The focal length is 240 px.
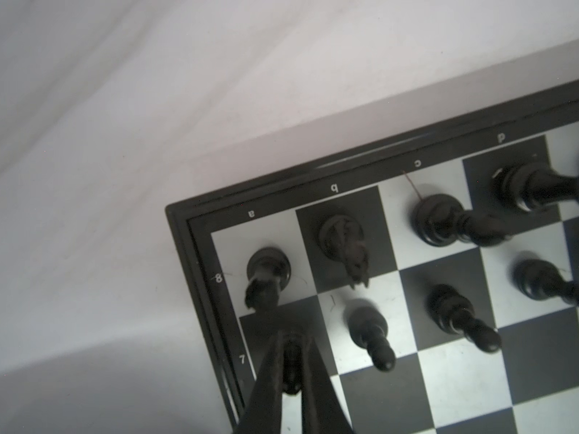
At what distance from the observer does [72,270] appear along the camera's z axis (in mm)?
126

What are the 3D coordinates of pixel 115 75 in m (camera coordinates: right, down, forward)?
(-0.083, -0.063, 0.116)

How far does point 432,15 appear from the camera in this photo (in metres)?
0.112

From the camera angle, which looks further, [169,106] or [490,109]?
[169,106]

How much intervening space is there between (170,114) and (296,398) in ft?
0.447

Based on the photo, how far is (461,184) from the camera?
0.100m

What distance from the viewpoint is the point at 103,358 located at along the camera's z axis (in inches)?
5.12

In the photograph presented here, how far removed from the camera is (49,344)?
0.130 m

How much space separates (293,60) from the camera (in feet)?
0.376

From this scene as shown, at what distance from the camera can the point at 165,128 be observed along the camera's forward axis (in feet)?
0.388

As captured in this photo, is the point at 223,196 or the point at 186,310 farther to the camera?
the point at 186,310

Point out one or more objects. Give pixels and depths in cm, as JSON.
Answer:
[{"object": "board", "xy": [468, 376], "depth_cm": 10.8}, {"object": "black pawn", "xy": [291, 364], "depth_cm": 8.8}]

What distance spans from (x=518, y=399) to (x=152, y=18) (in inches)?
9.19

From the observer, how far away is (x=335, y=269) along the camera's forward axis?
10.4 cm

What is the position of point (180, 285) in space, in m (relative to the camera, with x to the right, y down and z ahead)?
(-0.055, 0.032, 0.126)

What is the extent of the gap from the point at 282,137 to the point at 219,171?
0.034 meters

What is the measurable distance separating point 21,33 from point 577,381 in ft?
0.966
